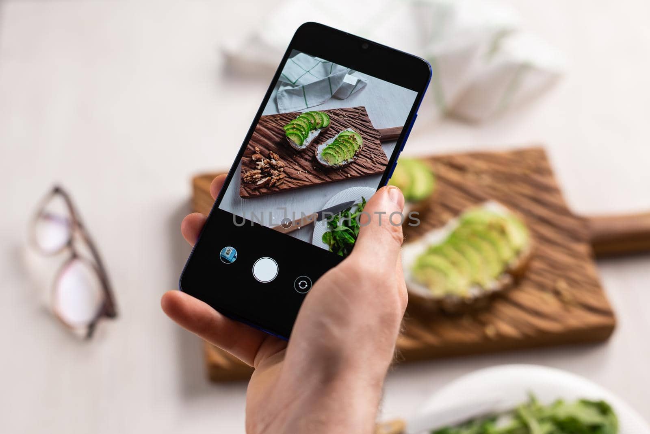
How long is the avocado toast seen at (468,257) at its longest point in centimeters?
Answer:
10.6 centimetres
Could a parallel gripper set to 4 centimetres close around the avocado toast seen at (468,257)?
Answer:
no
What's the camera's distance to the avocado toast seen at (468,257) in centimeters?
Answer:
71.2 centimetres
